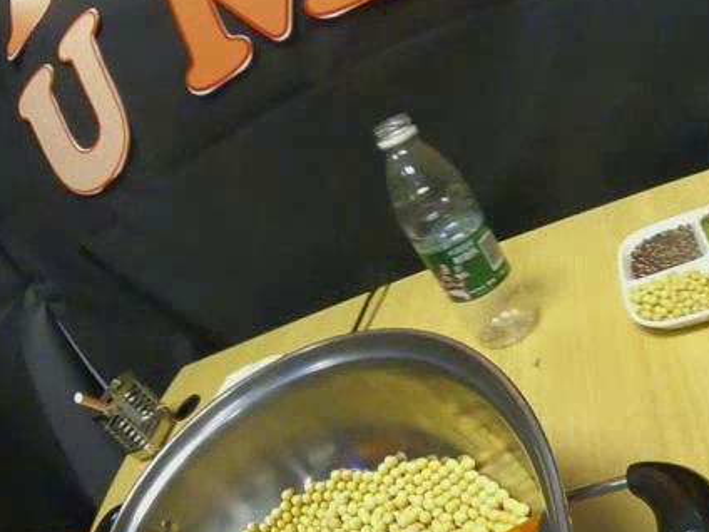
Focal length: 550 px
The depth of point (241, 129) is seventy-two centimetres.
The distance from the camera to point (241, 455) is thirty centimetres.
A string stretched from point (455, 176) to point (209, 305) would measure sixty-two centimetres.
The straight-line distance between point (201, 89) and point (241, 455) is fifty-seven centimetres.
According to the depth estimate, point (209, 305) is ninety centimetres from the camera.
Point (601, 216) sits fifty-two centimetres from the camera.
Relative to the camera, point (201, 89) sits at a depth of seventy centimetres.
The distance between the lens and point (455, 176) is forty centimetres.
